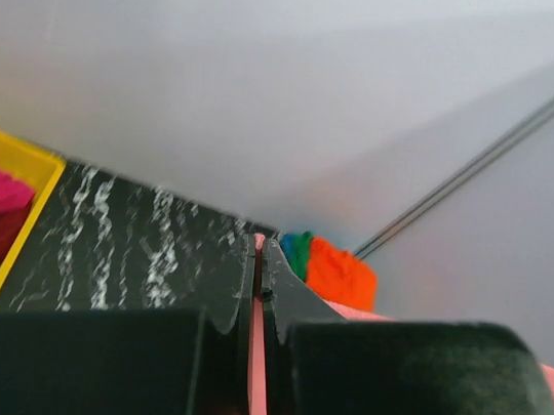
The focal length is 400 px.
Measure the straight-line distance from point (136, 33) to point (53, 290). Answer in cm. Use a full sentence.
A straight line from point (136, 33) to point (53, 290) would be 43.1 cm long.
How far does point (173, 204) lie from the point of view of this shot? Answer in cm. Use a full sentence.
From where the picture was taken, point (173, 204) is about 91.0 cm away.
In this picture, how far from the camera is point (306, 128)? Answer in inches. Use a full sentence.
Relative to the camera, point (306, 128) sits at a depth of 33.4 in.
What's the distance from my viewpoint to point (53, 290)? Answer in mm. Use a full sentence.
From where the picture was taken, point (53, 290) is about 615 mm away.
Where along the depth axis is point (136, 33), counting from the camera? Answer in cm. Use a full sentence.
In this image, the depth of point (136, 33) is roughly 63.2 cm.
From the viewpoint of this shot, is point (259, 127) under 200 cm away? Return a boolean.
true
